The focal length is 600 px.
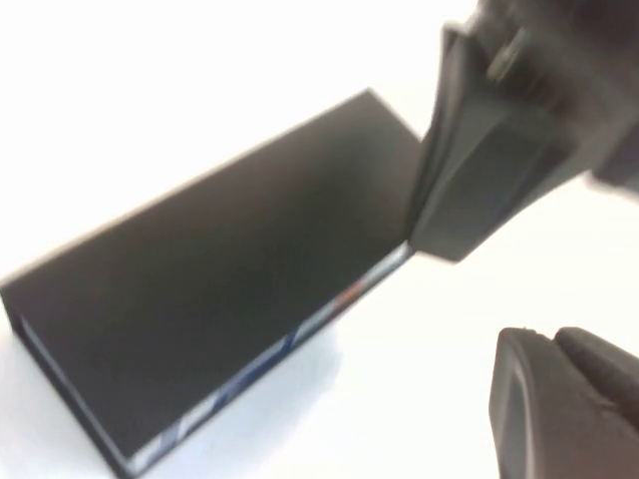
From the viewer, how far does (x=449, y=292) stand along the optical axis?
0.868ft

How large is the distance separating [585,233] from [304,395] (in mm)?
167

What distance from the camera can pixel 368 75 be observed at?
330 millimetres

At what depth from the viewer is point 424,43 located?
0.355 metres

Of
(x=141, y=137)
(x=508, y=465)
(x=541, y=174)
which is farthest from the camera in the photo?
(x=141, y=137)

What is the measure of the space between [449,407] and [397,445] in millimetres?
27

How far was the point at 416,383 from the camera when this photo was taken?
23.8cm

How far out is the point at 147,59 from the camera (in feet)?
0.987

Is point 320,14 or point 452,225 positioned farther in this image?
point 320,14

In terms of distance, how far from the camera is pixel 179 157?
0.274m

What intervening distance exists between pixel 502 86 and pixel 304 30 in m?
0.193

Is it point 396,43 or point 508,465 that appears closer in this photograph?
point 508,465

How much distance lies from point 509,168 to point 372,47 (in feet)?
0.603

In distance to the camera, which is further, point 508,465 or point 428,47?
point 428,47

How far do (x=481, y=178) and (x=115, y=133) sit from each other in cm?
16.8

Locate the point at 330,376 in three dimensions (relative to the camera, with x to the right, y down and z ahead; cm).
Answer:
(0.4, 5.3, 23.1)

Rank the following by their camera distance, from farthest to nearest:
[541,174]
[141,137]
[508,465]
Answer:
[141,137] > [541,174] > [508,465]

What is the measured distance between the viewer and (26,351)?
0.214 meters

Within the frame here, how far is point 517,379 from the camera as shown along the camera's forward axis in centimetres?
10.1

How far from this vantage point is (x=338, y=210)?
222 mm

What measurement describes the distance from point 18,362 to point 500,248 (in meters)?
0.206

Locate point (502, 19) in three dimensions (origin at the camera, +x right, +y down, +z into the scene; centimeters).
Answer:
(4.5, -5.5, 15.3)

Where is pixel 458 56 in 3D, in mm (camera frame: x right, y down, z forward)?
(39, -51, 170)
